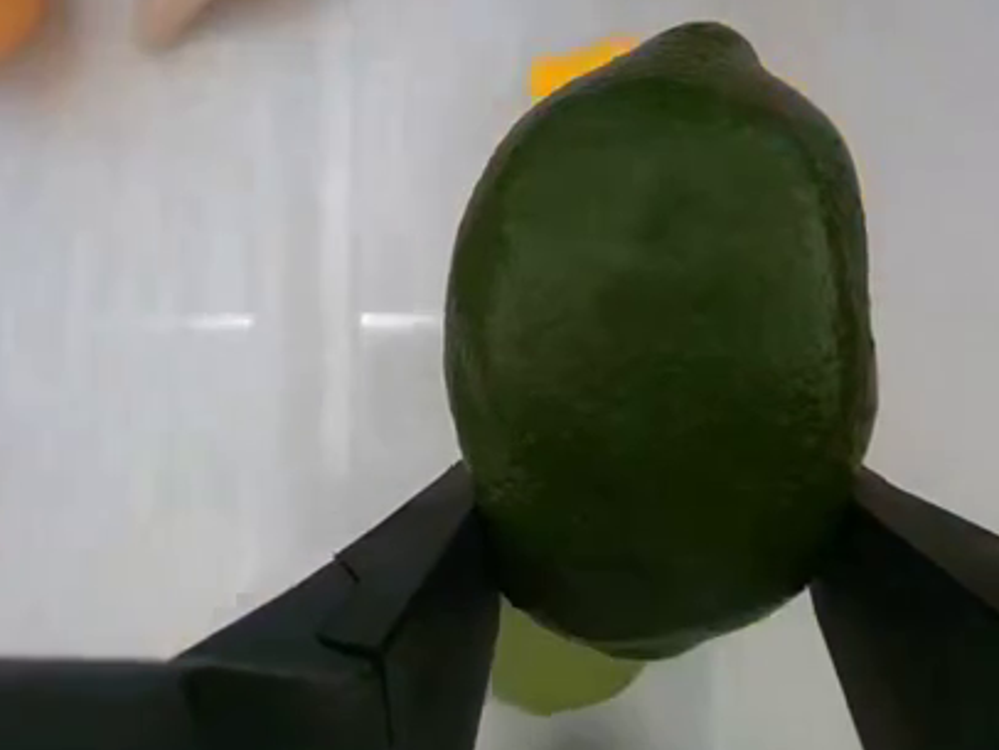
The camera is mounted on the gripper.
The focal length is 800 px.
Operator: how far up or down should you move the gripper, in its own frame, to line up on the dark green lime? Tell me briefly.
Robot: A correction of 2.9 centimetres up.
